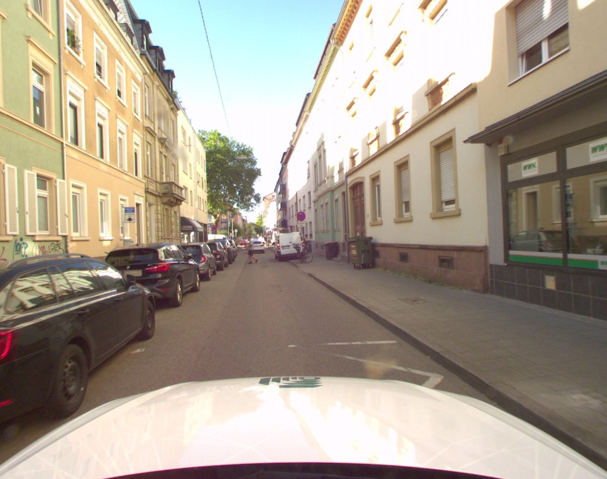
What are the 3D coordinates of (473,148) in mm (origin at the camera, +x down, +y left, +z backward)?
(-2052, -3856, -8771)

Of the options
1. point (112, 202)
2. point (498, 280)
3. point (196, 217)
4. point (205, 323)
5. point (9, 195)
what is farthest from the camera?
point (196, 217)

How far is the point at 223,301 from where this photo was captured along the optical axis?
9462 mm

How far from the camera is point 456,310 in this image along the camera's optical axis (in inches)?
274

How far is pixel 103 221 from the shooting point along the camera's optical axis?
16.4 meters

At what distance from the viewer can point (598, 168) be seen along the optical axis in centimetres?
571

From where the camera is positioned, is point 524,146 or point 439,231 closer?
point 524,146

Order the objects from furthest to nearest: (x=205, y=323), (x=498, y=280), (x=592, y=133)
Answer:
(x=498, y=280), (x=205, y=323), (x=592, y=133)

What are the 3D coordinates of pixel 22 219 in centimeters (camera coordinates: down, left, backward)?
(-56, 799, -1028)

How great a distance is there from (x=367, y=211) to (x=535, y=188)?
29.6ft

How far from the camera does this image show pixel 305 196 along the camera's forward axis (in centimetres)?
3835

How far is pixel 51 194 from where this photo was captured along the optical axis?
11947mm

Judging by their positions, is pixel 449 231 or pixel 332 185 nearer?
pixel 449 231

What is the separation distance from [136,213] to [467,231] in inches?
568

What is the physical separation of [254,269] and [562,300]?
48.0 feet

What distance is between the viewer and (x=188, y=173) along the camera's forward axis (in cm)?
3646

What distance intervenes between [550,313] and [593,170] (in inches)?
89.0

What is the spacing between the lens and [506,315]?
20.7 ft

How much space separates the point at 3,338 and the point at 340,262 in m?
18.2

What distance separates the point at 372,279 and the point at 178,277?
19.9 feet

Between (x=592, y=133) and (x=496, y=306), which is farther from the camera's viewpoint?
(x=496, y=306)

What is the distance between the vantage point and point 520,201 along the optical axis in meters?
7.90

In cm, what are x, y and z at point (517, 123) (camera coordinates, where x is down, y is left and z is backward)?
(-200, -370, -672)
